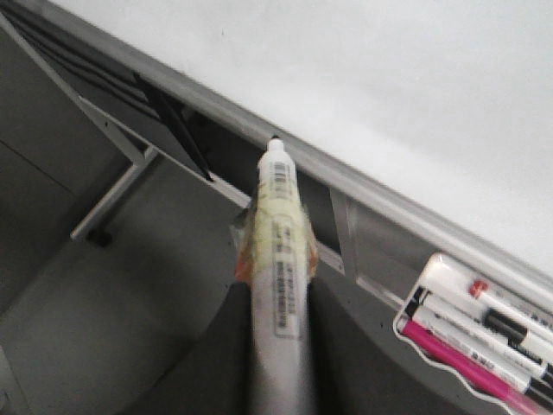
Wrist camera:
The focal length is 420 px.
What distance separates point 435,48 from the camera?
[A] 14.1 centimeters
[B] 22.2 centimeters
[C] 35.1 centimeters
[B]
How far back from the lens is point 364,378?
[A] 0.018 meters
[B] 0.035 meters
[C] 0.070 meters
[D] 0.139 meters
[C]
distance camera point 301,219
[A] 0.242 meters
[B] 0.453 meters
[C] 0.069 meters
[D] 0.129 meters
[D]
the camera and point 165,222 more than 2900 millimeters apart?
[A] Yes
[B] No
[B]
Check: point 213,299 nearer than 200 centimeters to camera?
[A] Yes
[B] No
[A]
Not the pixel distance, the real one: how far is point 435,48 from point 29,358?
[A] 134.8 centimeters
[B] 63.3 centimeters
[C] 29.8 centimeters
[A]
